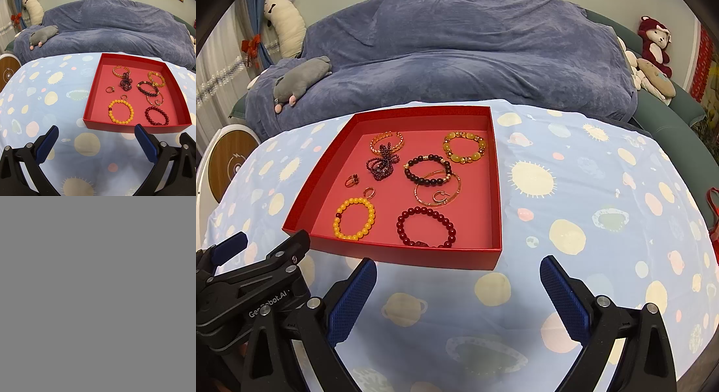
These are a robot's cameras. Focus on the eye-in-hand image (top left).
* **lens-to-blue-covered sofa at (111, 30) distance (meters):** 0.791
* **camera depth of the grey plush at (43, 35) (meters):** 0.717
* **depth reading for the shallow red box at (131, 129) (meters):** 0.157
* **farther target (pixel (129, 173), pixel (106, 100)):** pixel (106, 100)
* **distance from camera to pixel (42, 116) (meters):** 0.209
* **pixel (89, 160) range from camera (meters):** 0.149
* **pixel (42, 116) to the blue-covered sofa at (111, 30) dist (meters):** 1.006
